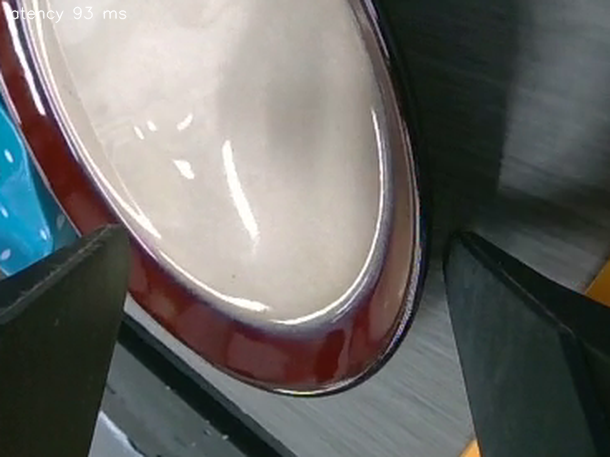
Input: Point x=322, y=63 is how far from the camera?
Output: Its depth is about 5.8 inches.
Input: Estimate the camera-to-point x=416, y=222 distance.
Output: It's about 5.3 inches away.
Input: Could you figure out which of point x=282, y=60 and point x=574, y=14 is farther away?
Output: Point x=282, y=60 is farther.
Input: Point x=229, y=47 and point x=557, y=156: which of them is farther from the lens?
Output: Point x=229, y=47, I'd say.
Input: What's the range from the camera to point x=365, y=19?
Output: Point x=365, y=19 sits about 4.5 inches away.
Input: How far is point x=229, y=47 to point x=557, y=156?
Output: The distance is about 3.4 inches.
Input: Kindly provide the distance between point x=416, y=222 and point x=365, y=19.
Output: They're about 1.7 inches apart.
